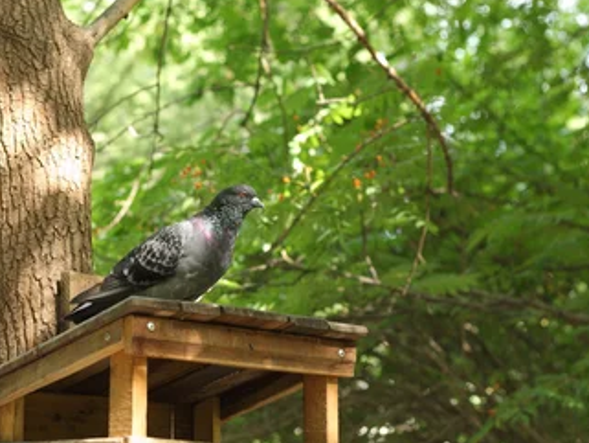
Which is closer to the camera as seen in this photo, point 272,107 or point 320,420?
point 320,420

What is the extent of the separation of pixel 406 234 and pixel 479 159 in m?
0.56

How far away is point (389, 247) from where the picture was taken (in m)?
5.89

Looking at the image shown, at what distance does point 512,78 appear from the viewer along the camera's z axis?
6.41m

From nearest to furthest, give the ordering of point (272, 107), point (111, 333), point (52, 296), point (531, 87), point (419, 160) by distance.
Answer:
1. point (111, 333)
2. point (52, 296)
3. point (419, 160)
4. point (272, 107)
5. point (531, 87)

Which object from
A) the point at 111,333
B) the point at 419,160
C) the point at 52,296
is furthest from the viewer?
the point at 419,160

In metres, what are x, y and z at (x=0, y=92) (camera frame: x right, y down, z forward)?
(-0.76, -0.33, 3.13)

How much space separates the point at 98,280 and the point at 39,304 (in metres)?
0.16

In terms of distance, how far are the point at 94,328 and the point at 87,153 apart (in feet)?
2.72

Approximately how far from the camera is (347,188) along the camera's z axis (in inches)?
180

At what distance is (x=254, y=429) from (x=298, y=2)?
2.96 meters

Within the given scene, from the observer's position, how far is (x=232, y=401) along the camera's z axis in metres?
3.18

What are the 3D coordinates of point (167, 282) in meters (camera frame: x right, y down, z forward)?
(-0.28, 0.13, 2.66)

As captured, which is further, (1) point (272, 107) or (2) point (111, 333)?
(1) point (272, 107)

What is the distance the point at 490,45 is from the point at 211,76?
69.8 inches

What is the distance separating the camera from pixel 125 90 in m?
19.2

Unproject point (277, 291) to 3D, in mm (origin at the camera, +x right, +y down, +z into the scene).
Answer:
(-72, 303, 5316)

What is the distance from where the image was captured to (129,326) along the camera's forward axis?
2.39 m

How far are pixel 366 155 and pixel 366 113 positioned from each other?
726mm

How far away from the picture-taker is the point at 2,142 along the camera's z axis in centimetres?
311

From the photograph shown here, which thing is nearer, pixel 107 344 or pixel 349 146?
pixel 107 344

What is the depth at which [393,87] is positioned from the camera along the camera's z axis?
15.8 ft

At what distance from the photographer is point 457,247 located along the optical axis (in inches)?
228
